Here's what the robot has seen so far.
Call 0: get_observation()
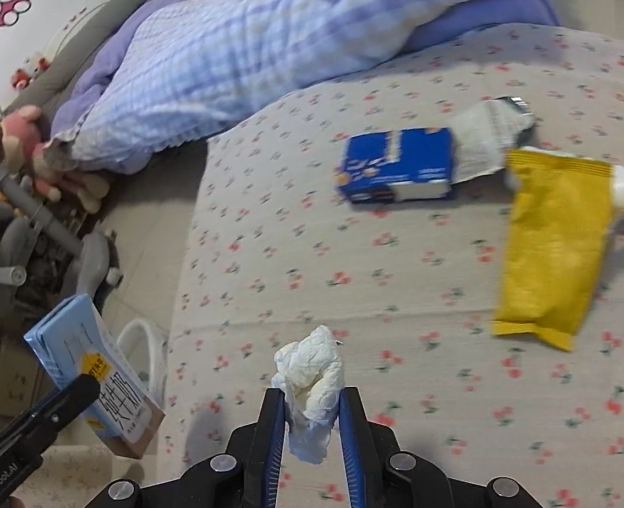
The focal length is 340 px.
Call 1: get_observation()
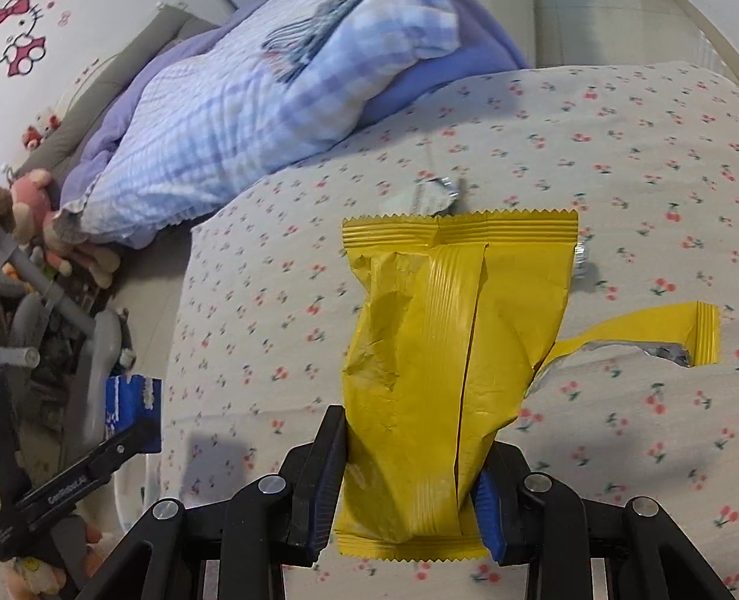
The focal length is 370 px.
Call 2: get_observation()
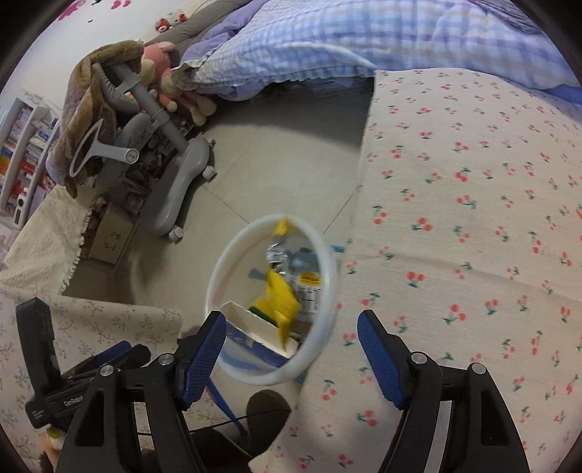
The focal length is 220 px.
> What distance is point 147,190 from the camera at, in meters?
1.293
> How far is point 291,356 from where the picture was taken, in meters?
0.216
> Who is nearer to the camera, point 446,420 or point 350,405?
point 446,420
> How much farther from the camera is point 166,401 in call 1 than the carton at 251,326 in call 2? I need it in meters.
0.165
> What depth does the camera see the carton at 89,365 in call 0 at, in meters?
0.181
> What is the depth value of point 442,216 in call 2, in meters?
0.153
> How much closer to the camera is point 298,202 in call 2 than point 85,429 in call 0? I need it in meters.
0.247
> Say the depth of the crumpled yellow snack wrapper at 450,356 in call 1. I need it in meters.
0.088
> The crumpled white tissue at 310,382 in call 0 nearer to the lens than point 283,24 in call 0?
Yes.
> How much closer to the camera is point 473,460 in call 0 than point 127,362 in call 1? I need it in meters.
0.937
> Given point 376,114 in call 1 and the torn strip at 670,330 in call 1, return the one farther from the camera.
point 376,114 in call 1
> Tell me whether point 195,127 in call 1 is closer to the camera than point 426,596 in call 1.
No.
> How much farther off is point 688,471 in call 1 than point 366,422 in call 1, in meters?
0.035
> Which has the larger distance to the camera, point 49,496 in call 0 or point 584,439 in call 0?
point 49,496 in call 0
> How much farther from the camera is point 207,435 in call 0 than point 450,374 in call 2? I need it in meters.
0.194
